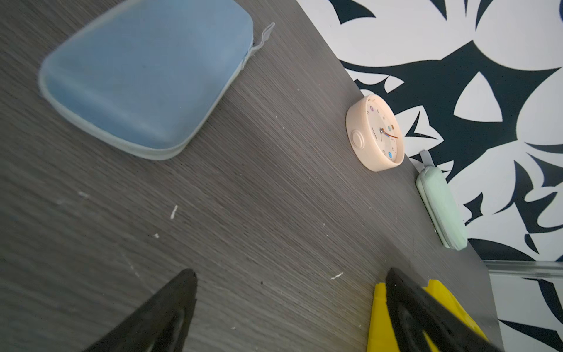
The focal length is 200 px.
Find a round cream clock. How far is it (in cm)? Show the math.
Pixel: (372, 126)
Edge pixels: (361, 99), (387, 168)
Apparent size = √((387 - 361)² + (168 - 99)²) = 74 px
Physical size ≈ 11.4 cm
Depth = focal length × physical size / apparent size = 200 × 11.4 / 74 = 30.8 cm
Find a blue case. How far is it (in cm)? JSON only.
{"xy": [137, 79], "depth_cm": 11.7}
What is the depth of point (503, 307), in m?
0.61
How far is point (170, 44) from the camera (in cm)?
13.6
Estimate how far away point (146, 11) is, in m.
0.13
